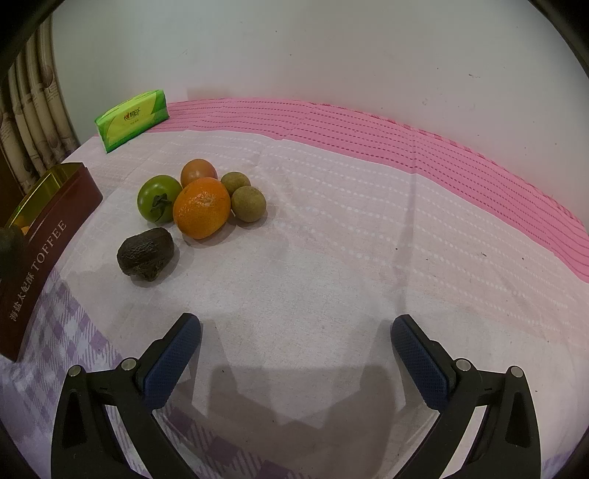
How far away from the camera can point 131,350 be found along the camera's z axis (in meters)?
0.097

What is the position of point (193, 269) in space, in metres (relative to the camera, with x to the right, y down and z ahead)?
(-0.063, 0.012, 0.131)

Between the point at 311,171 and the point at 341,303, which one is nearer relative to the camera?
the point at 341,303

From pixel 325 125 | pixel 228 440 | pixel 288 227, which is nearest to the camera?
pixel 228 440

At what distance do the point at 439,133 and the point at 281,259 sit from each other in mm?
316

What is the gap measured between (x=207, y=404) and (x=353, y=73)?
0.391 meters

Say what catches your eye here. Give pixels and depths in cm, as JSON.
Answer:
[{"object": "tablecloth", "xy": [331, 258], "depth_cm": 13.6}, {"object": "reddish tomato", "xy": [199, 171], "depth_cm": 14.9}, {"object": "green tomato", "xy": [159, 198], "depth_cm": 13.3}, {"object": "dark avocado", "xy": [145, 254], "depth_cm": 10.9}, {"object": "green tissue pack", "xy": [133, 120], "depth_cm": 25.9}]

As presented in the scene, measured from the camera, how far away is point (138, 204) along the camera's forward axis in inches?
5.33

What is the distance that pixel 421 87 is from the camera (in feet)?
0.729

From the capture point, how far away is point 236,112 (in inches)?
11.57

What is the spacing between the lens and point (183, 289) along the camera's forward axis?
0.401 feet

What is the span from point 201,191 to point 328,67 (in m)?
0.289

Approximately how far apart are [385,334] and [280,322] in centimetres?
5.6

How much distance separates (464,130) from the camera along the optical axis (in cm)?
23.3

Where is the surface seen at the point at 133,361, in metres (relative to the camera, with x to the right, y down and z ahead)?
(-0.060, 0.041, 0.061)

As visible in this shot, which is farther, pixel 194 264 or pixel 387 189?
pixel 387 189

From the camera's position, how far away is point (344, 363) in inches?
3.91

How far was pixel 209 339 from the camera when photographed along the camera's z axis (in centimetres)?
10.6
